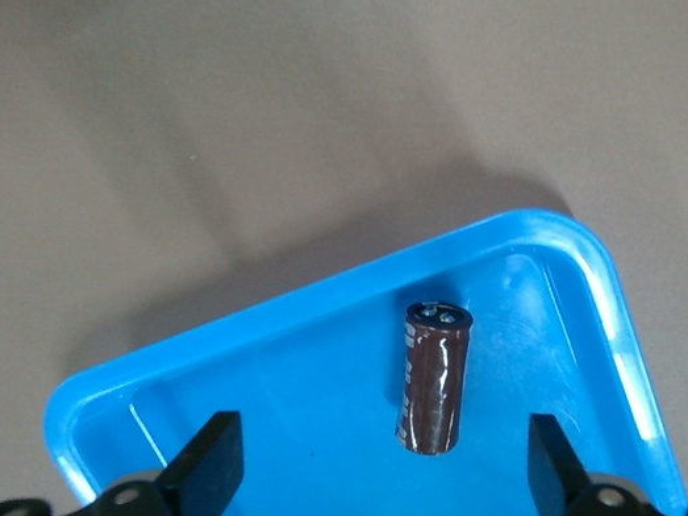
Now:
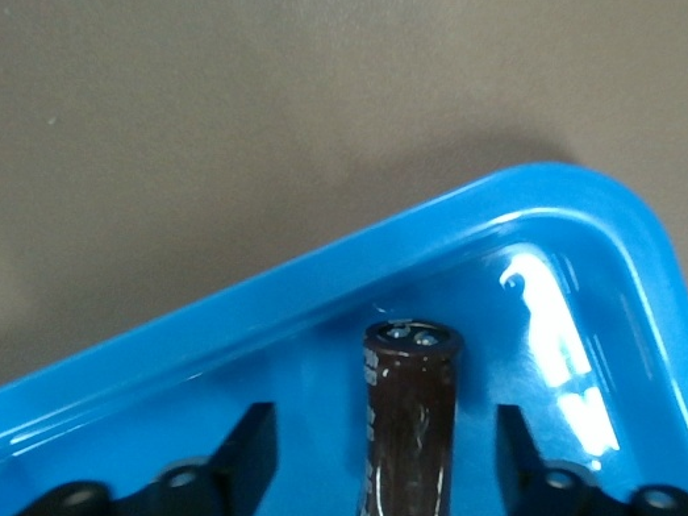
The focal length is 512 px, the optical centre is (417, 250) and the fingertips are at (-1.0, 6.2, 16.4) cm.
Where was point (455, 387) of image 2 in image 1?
[466, 350]
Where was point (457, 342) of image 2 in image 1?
[468, 320]
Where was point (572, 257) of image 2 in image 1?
[550, 265]
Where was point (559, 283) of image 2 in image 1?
[541, 280]
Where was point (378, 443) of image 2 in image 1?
[412, 384]
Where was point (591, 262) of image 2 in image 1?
[561, 270]
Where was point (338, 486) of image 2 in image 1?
[383, 410]
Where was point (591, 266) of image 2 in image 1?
[561, 272]
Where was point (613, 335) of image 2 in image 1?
[574, 317]
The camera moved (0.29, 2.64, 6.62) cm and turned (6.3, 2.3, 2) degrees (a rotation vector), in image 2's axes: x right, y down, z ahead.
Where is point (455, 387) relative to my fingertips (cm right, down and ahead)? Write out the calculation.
In image 1: (466, 350)
Lens distortion: small
With the camera's turn undone = (466, 350) rotated by (-6.3, -2.3, -2) degrees = (451, 408)
Disparity in y = 408 - 387 = 21 px
Pixels from centre = 408 - 250 = 158 px
Depth = (focal length · move down - pixels from centre · move ahead) / disparity = (512 · 2.64 - 158 · 6.62) / 21 = (1351.68 - 1045.96) / 21 = 305.72 / 21 = 14.6 cm
Right of the camera = (x - centre x) · depth / focal length = (455 - 417) · 14.6 / 512 = 1.1 cm
Down from the camera = (y - centre y) · depth / focal length = (387 - 250) · 14.6 / 512 = 3.9 cm
Offset = (right, down, depth) - fingertips = (1.1, 3.9, 14.6) - (-1.0, 6.2, 16.4) = (2.1, -2.3, -1.8) cm
Between the fingers? no
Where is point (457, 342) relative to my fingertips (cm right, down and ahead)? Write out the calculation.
In image 1: (468, 320)
Lens distortion: small
With the camera's turn undone = (468, 320) rotated by (-6.3, -2.3, -2) degrees = (452, 377)
Disparity in y = 377 - 342 = 35 px
Pixels from centre = 377 - 250 = 127 px
Depth = (focal length · move down - pixels from centre · move ahead) / disparity = (512 · 2.64 - 127 · 6.62) / 35 = (1351.68 - 840.74) / 35 = 510.94 / 35 = 14.6 cm
Right of the camera = (x - centre x) · depth / focal length = (457 - 417) · 14.6 / 512 = 1.1 cm
Down from the camera = (y - centre y) · depth / focal length = (342 - 250) · 14.6 / 512 = 2.6 cm
Offset = (right, down, depth) - fingertips = (1.1, 2.6, 14.6) - (-1.0, 6.2, 16.4) = (2.1, -3.6, -1.8) cm
Between the fingers? no
